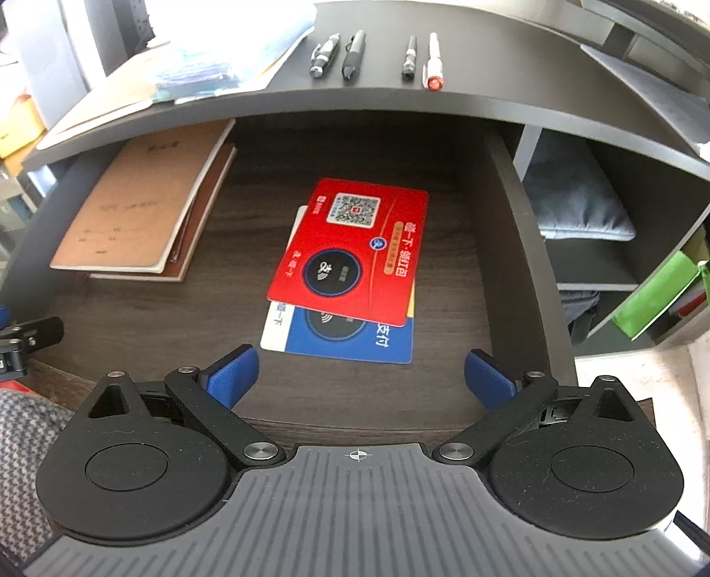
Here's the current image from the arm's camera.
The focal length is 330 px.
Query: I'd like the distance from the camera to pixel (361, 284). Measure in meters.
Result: ~0.289 meters.
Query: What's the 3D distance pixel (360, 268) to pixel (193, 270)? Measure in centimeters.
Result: ~16.7 centimeters.
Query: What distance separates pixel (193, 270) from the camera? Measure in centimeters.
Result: ~30.1 centimeters.
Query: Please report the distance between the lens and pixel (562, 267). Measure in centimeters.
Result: ~43.6 centimeters.
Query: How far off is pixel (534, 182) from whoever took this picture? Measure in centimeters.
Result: ~45.3 centimeters.
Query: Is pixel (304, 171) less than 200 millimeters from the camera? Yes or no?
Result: No.
